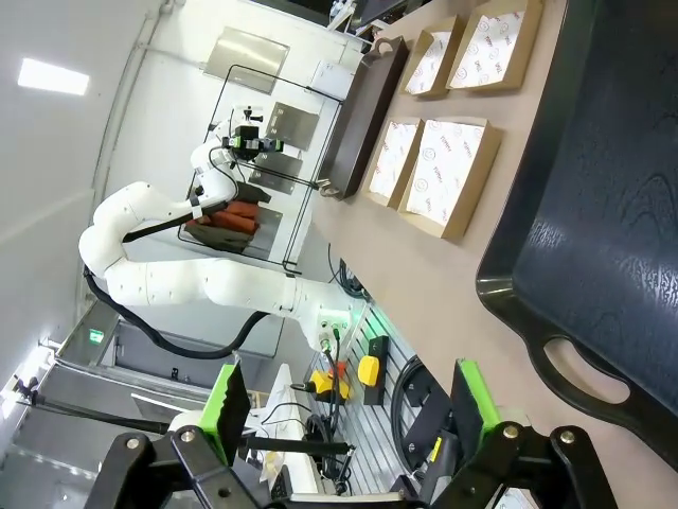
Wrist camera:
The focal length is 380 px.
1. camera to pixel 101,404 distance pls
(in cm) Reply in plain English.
Pixel 101,404 sits 290.2 cm from the camera.
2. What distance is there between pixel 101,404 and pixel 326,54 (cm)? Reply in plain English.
Pixel 326,54 lies at a distance from pixel 101,404 of about 427.1 cm.
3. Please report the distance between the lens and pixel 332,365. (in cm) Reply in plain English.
Seen from the camera, pixel 332,365 lies at a depth of 93.1 cm.
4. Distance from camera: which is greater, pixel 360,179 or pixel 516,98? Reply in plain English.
Checking pixel 360,179 against pixel 516,98, the farther from the camera turns out to be pixel 360,179.
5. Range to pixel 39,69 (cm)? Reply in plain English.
In this image, the depth of pixel 39,69 is roughly 165.4 cm.
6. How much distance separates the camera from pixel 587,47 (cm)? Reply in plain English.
In this image, the depth of pixel 587,47 is roughly 27.6 cm.
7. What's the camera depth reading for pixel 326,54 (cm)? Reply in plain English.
Pixel 326,54 appears at a camera distance of 386.0 cm.
